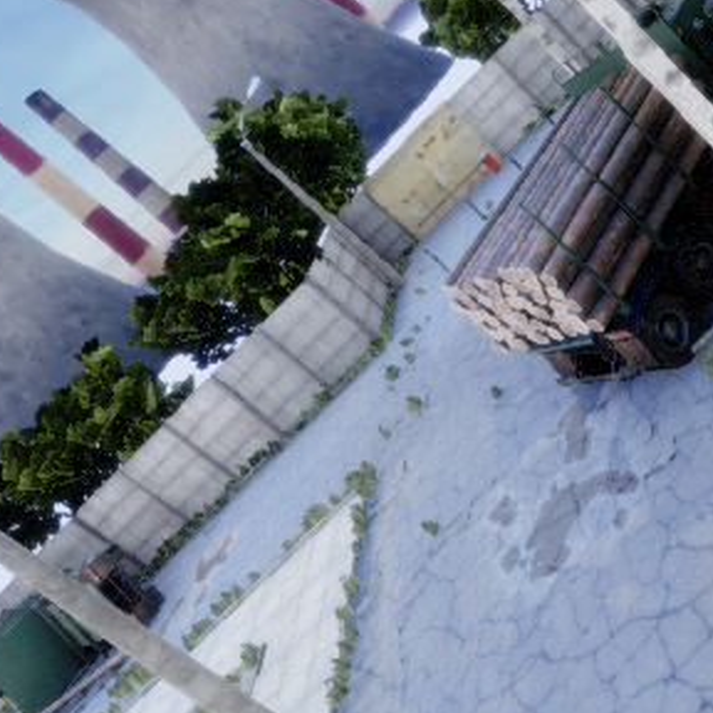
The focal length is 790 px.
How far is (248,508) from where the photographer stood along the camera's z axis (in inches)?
1181

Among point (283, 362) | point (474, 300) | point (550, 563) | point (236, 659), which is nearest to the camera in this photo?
point (550, 563)

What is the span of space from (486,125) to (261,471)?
1784cm

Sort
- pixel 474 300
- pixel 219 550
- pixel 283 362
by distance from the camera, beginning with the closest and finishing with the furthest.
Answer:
pixel 474 300, pixel 219 550, pixel 283 362

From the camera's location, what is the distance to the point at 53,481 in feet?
126

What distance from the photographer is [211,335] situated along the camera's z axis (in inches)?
1384

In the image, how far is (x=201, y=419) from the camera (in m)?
33.1

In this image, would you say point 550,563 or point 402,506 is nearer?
point 550,563

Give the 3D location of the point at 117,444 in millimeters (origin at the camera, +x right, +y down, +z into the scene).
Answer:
(-9127, 3096, 34253)

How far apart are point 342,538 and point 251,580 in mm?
3959

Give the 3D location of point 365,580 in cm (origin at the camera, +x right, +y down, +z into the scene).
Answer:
(34, 458, 1803)

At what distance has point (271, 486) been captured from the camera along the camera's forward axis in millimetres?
29600

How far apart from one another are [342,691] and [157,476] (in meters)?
20.0

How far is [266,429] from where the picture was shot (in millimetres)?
32994

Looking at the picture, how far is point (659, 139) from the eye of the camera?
13.0 metres

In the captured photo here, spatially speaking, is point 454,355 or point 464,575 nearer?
point 464,575

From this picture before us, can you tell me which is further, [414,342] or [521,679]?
[414,342]

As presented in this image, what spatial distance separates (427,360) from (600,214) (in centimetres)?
1269

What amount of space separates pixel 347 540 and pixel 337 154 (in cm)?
2471

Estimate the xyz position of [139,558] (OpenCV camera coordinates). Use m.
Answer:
(-8.46, 7.80, 36.02)

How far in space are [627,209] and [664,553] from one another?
5292 millimetres

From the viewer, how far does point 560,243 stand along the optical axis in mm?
11838

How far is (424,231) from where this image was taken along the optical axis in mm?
37689
